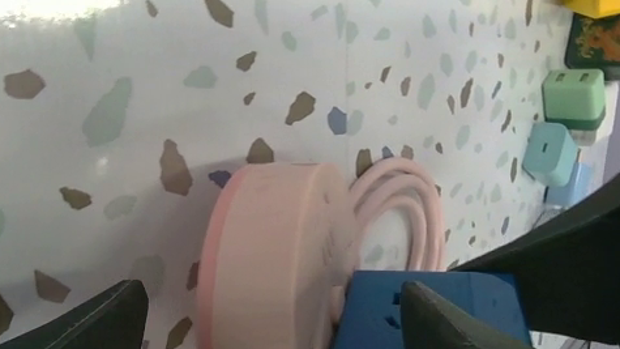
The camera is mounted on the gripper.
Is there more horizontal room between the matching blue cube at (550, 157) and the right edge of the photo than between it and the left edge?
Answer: No.
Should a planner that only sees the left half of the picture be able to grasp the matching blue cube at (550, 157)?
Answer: No.
